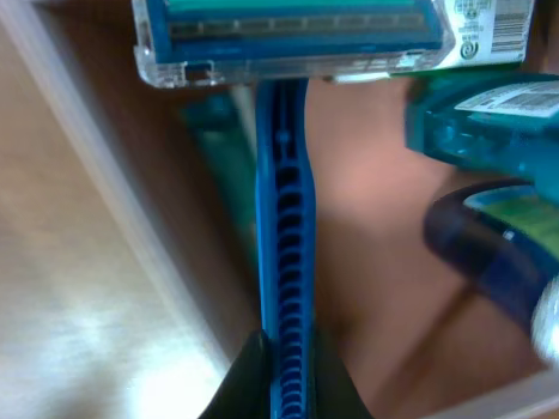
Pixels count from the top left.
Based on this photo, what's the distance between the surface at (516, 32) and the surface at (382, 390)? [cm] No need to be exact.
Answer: About 21 cm, straight-line.
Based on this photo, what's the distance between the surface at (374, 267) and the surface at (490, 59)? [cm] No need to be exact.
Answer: About 12 cm, straight-line.
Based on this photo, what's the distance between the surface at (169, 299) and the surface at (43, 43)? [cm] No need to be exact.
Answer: About 14 cm, straight-line.
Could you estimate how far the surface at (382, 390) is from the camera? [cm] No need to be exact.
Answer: It's roughly 25 cm from the lens.
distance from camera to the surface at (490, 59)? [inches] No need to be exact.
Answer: I'd say 7 in.
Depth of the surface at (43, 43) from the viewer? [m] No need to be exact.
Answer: About 0.18 m.
